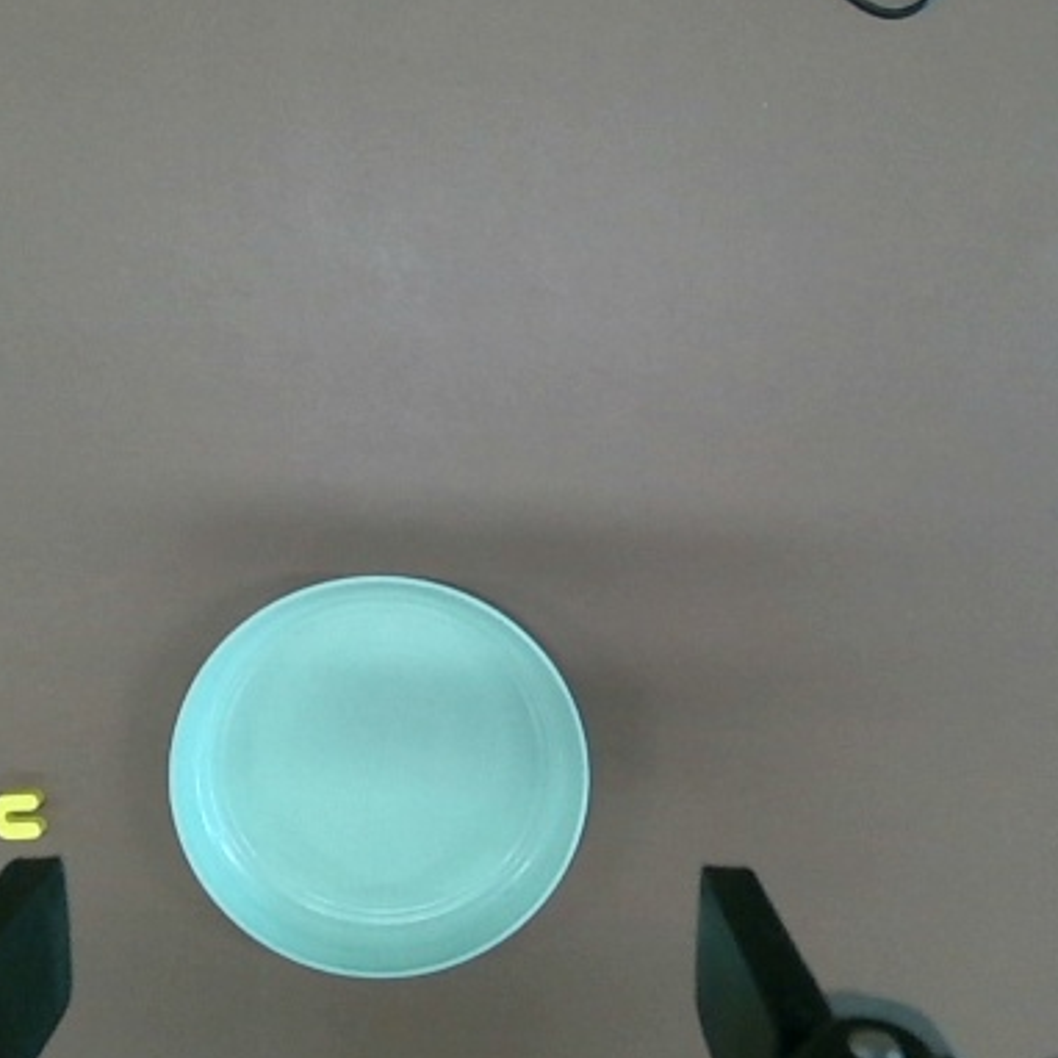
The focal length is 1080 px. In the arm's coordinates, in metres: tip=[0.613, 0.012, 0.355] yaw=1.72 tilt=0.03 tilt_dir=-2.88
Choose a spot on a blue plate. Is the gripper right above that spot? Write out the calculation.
Blue plate: at (380, 746)
Where the gripper would land: (437, 564)
Offset right in the image ≈ -0.030 m
Offset up in the image ≈ -0.090 m
Image right, in the arm's axes = (cos(yaw), sin(yaw)) = (cos(1.72), sin(1.72)) = (-0.149, 0.989)
Image up, in the arm's axes = (-sin(yaw), cos(yaw)) = (-0.989, -0.149)
Move = offset right · image right + offset up · image up = -0.030 · (-0.149, 0.989) + (-0.090) · (-0.989, -0.149) = (0.093, -0.016) m
Goal = tip + move = (0.613, 0.012) + (0.093, -0.016) = (0.706, -0.004) m
Length of the move = √(0.093² + (-0.016)²) = 0.094 m
Lined up (within 0.02 m)? 0.094 ≥ 0.02, so no
